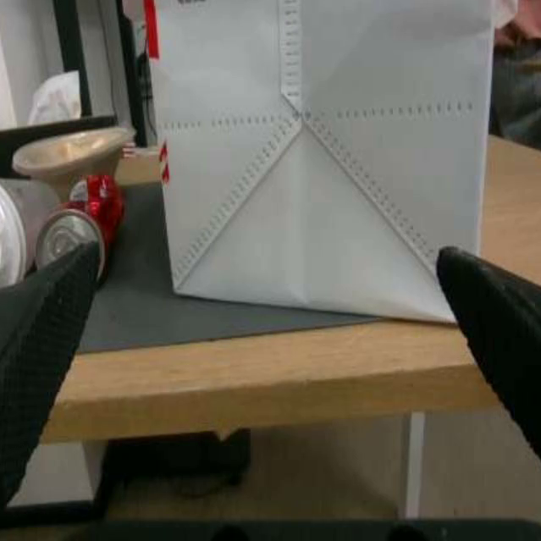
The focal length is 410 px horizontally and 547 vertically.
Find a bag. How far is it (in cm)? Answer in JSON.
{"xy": [322, 59], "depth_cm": 22.1}
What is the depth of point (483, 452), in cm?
111.3
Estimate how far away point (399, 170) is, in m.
0.217
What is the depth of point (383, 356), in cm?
20.9
